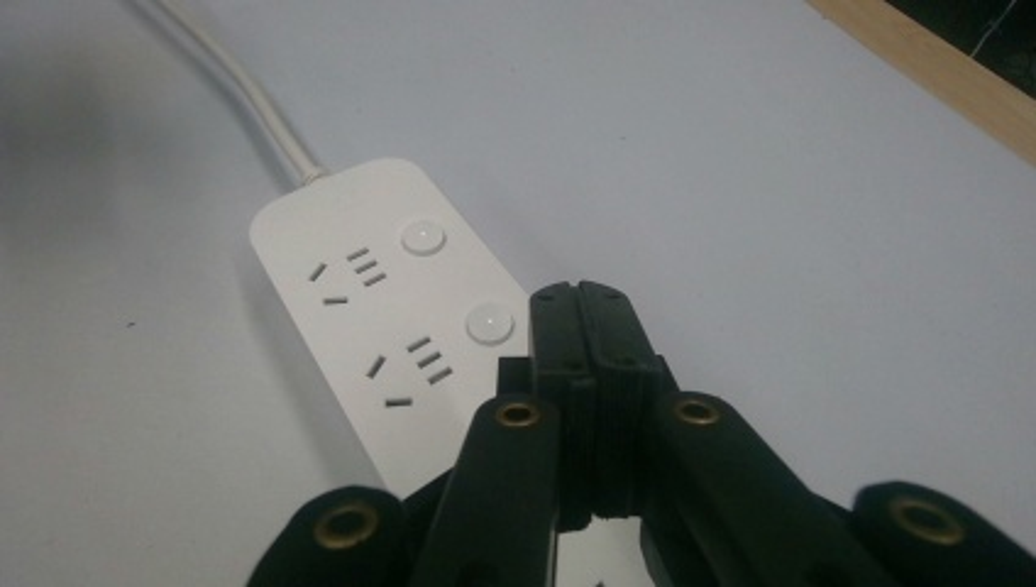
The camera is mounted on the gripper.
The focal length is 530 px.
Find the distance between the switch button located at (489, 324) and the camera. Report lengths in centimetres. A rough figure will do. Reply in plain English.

The scene depth at the switch button located at (489, 324) is 17 cm.

